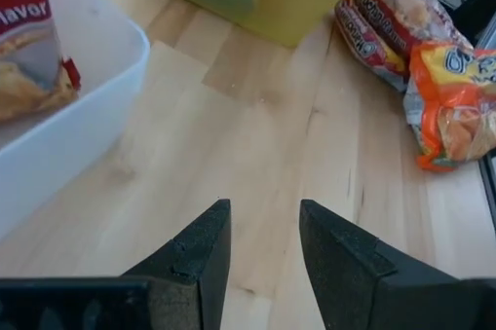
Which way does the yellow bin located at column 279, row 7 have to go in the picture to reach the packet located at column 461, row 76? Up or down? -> down
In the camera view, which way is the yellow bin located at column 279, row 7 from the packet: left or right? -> left
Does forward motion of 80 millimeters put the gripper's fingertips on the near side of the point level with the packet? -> yes
